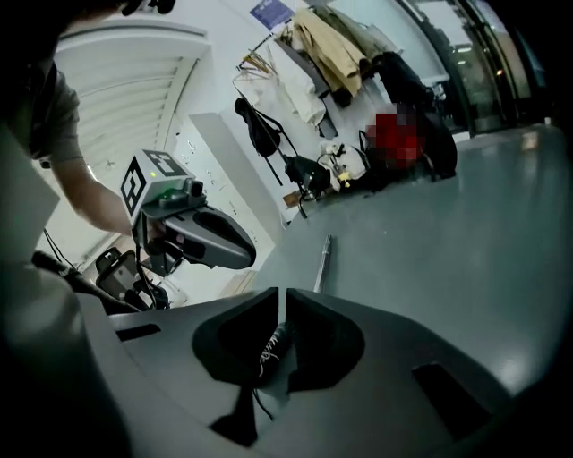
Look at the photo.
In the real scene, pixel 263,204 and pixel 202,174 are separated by 0.85 meters, point to point.
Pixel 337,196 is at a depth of 1.23 meters.
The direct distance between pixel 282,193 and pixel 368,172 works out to 1.06 meters.
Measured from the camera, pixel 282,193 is 1.72 meters away.
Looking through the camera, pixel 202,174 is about 1.48 meters away.
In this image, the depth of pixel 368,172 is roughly 0.88 meters.
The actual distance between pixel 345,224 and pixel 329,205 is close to 0.38 meters.
